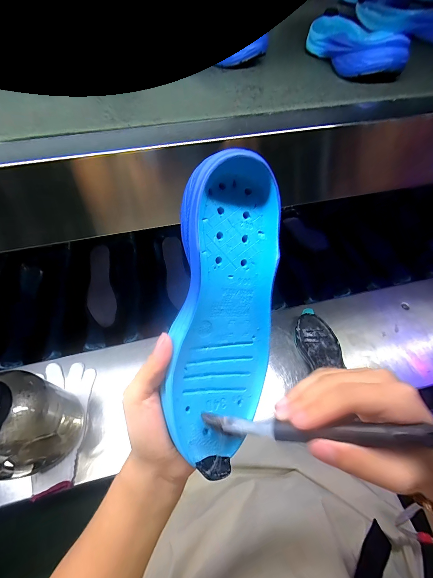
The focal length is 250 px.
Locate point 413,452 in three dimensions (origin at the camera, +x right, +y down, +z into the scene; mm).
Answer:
(122, 101, 157)

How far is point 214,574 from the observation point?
1.014ft

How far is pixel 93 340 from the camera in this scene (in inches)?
23.66

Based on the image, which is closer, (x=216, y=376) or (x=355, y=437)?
(x=355, y=437)

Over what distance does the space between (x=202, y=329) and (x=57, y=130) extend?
0.263 m

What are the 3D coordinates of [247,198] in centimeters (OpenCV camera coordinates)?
(2.6, -7.3, 20.7)

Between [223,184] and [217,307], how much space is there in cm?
9.7

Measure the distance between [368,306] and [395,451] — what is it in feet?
1.827

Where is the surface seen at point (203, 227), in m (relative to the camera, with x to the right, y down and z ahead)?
(-0.010, -0.048, 0.196)

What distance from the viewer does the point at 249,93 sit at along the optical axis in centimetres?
32.1

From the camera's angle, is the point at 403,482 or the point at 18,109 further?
the point at 18,109

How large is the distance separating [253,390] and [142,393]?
96 millimetres

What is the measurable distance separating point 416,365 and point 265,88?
0.617 meters

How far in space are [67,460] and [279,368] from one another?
420 millimetres

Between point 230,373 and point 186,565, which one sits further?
point 186,565

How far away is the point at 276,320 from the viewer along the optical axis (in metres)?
0.598

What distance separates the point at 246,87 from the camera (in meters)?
0.334

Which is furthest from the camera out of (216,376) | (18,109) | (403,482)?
(18,109)

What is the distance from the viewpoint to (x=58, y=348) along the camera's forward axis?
0.599 m

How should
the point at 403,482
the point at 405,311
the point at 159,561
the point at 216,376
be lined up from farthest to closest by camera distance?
the point at 405,311 > the point at 159,561 > the point at 216,376 > the point at 403,482

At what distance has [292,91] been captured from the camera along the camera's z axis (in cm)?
32.8

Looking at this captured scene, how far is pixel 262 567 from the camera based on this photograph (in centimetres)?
30.1

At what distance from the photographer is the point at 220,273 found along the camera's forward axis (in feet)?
0.674
